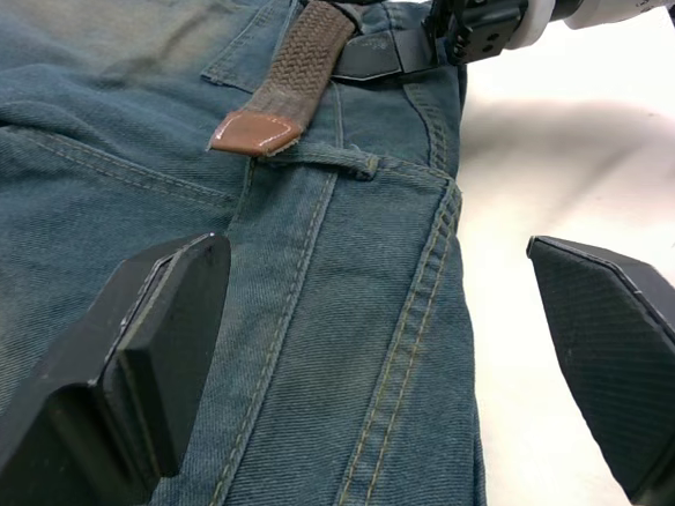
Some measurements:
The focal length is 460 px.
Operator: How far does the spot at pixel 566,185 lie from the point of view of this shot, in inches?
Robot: 11 in from the camera.
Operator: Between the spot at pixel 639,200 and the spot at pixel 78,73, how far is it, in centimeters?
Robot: 32 cm
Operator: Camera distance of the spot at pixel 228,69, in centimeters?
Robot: It's roughly 25 cm from the lens.
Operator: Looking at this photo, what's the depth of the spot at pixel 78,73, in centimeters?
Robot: About 23 cm.
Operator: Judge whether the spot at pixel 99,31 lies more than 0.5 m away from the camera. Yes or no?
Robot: no
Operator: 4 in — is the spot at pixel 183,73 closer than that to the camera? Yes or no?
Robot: no
